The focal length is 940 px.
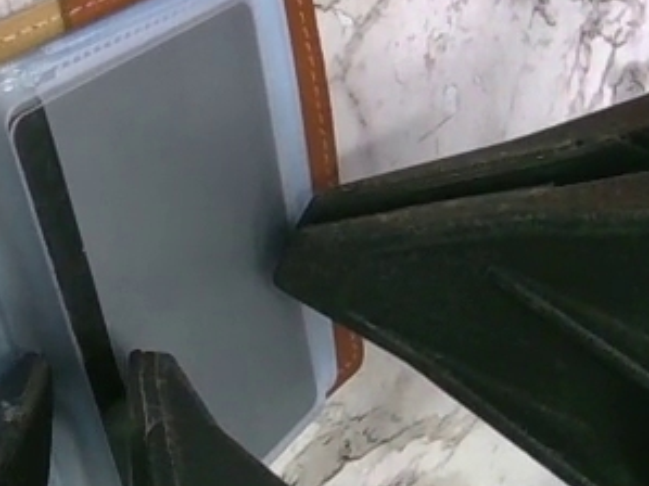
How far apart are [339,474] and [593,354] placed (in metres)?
0.08

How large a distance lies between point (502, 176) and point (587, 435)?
0.154 feet

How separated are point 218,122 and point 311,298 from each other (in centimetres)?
3.6

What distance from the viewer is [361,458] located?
23.5cm

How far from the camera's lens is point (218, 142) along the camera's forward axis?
0.17 meters

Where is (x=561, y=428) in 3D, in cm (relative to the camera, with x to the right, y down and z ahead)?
(4.0, 3.2, 17.4)

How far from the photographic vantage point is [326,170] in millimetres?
197

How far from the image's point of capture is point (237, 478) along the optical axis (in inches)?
3.59

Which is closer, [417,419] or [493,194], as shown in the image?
[493,194]

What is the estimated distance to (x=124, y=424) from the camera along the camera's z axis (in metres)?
0.15

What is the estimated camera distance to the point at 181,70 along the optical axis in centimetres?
15.6

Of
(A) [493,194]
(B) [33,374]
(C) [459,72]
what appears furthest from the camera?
(C) [459,72]

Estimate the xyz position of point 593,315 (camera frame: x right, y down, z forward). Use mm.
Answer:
(42, 12, 163)

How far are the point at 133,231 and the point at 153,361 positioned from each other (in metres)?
0.03

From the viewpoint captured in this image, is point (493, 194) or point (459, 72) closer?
point (493, 194)

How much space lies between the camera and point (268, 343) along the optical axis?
0.607ft

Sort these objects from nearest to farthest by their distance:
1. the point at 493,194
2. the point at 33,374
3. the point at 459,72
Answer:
the point at 33,374 < the point at 493,194 < the point at 459,72

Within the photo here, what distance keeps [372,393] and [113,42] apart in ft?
0.40

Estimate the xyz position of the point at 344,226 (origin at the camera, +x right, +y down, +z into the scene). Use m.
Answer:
(0.002, -0.003, 0.168)

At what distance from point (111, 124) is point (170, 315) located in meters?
0.04

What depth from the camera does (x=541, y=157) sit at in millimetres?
169

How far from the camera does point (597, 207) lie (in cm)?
15.2
